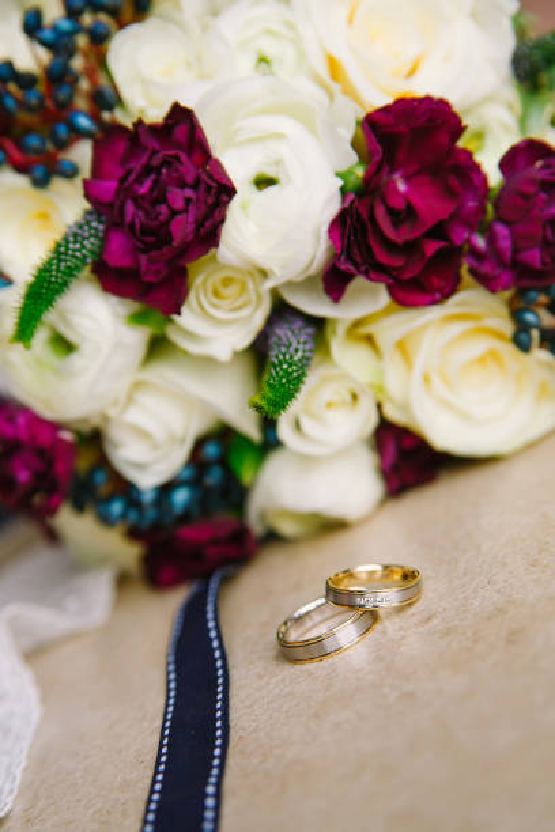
What's the z-distance of the white ranunculus seen at (278, 171) from the camera (inches)? No need to be exact.
=> 10 inches
From the camera, how far is the teal berry cluster seen at (167, 498) (inches)? No need to be exact.
=> 12 inches
Compared with the burgundy carnation seen at (155, 207), is the spot at (138, 454) closer to the camera? Write 1 for yes and 0 for no.
=> 0
For this image, determine the depth of the spot at (117, 200). (in inches) No need to be exact.
=> 10 inches
